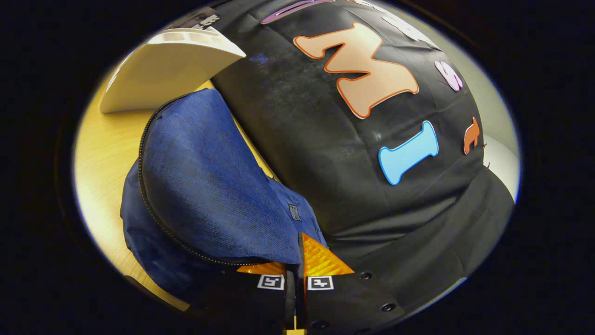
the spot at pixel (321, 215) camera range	52 centimetres
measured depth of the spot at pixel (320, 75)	34 centimetres
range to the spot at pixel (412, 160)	42 centimetres
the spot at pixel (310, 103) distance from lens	38 centimetres
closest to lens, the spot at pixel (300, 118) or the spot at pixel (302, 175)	the spot at pixel (300, 118)
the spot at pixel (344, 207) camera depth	50 centimetres
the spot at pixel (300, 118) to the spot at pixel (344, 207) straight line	37 centimetres
